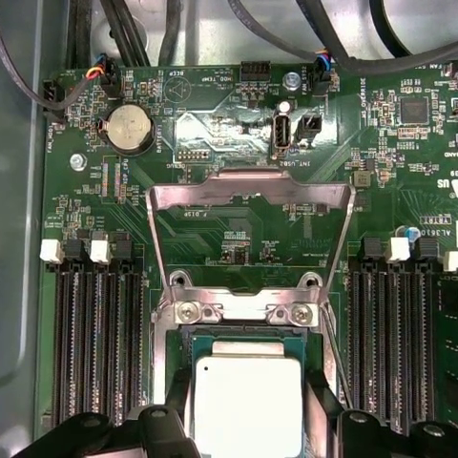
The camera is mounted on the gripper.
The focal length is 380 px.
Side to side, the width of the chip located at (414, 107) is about 1.2 cm.
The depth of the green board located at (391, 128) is 16.1 cm.
